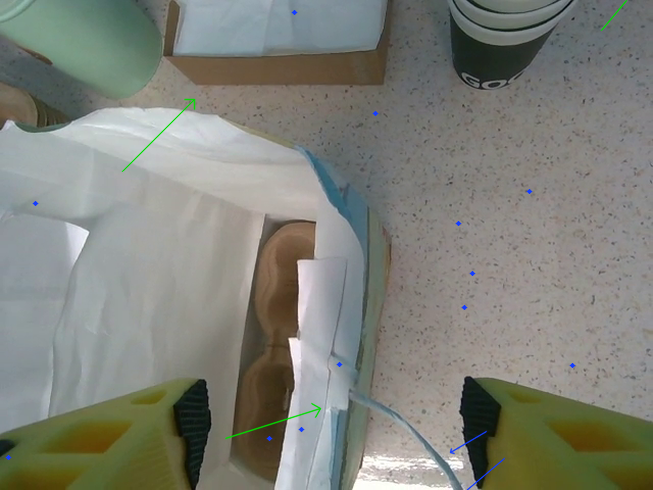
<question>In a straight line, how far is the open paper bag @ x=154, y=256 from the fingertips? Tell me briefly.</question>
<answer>Roughly 0.177 m.</answer>
